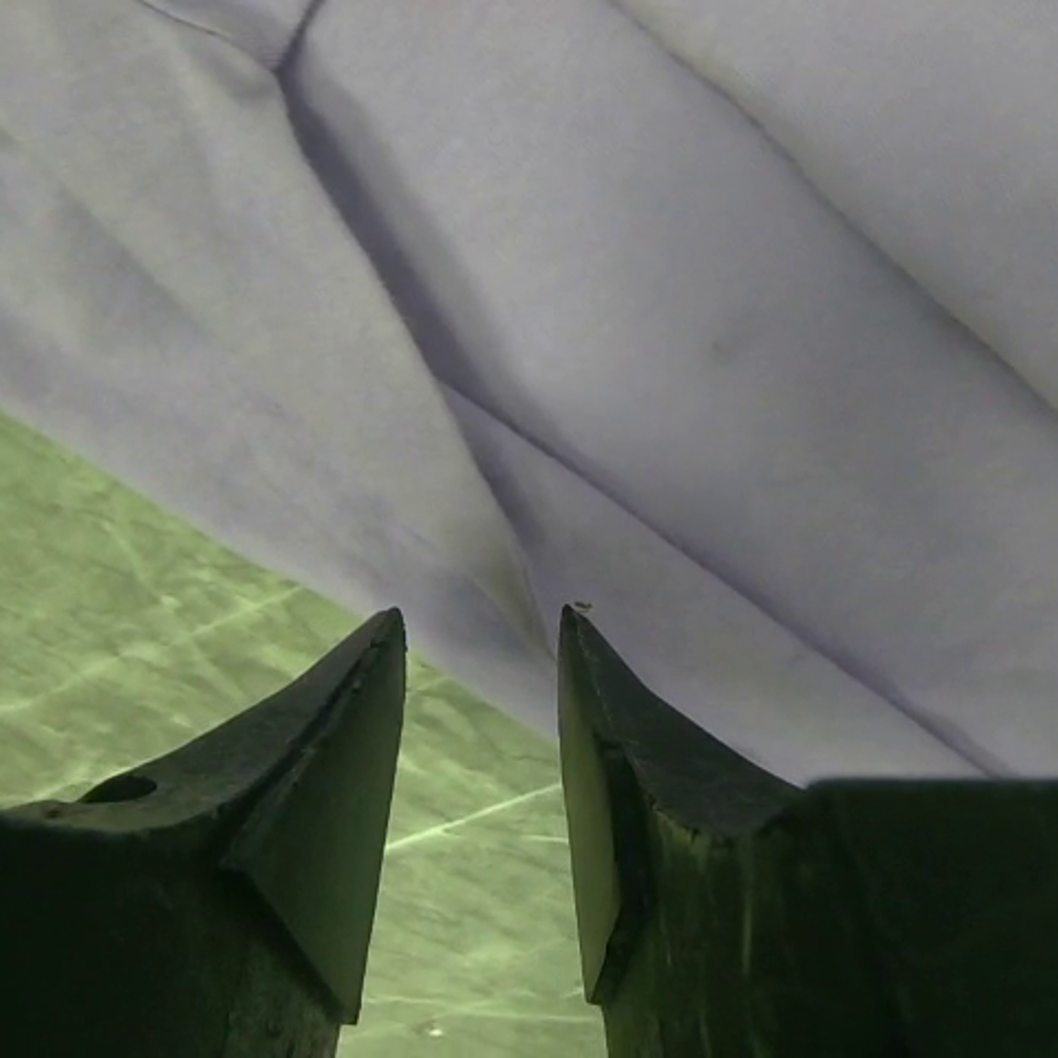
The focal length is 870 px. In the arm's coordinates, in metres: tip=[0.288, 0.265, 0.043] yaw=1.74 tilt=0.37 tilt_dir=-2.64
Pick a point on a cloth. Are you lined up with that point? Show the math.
Cloth: pixel (759, 329)
Spot straight below the gripper: (499, 553)
Error right in the picture: about 0.044 m
Error up in the picture: about 0.045 m
Picture right, in the arm's axes = (cos(yaw), sin(yaw)) = (cos(1.74), sin(1.74)) = (-0.168, 0.986)
Picture up, in the arm's axes = (-sin(yaw), cos(yaw)) = (-0.986, -0.168)
Move = error right * picture right + error up * picture up = 0.044 * (-0.168, 0.986) + 0.045 * (-0.986, -0.168) = (-0.052, 0.036) m
New position = tip + move = (0.288, 0.265) + (-0.052, 0.036) = (0.236, 0.301) m
Length of the move = sqrt((-0.052)^2 + 0.036^2) = 0.063 m
Lined up (within 0.02 m)? 0.063 >= 0.02, so no
